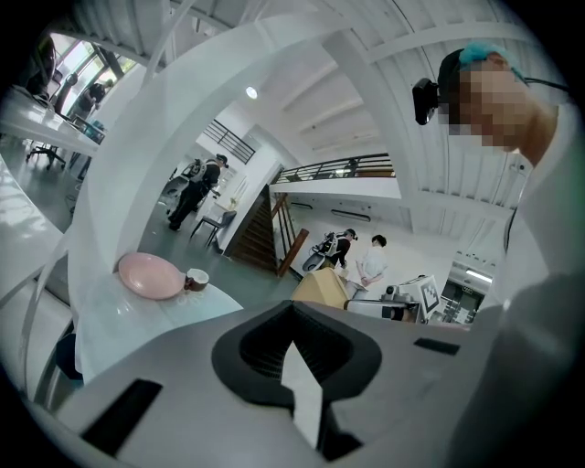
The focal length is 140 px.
Operator: Quick one: depth of the container at pixel (321, 288)? Answer in meters. No need to be exact. Tell me briefly.
Robot: Looks like 0.2 m.
Operator: Report the depth difference of the point at (337, 125) with respect to the point at (295, 278). Answer in meters. No need to be exact. Tell me briefly.
Robot: Around 0.7 m deeper.
Operator: Would the point at (394, 293) be more than 0.36 m from the camera in this shot?
Robot: No.
Operator: In terms of distance to the camera, which is greater: the point at (310, 112) or the point at (381, 234)? Answer in a sentence.
Robot: That's the point at (310, 112).
Operator: Looking at this photo, is the point at (359, 248) or the point at (190, 156) farther from where the picture was taken? Answer in a sentence.
Robot: The point at (190, 156) lies farther out.
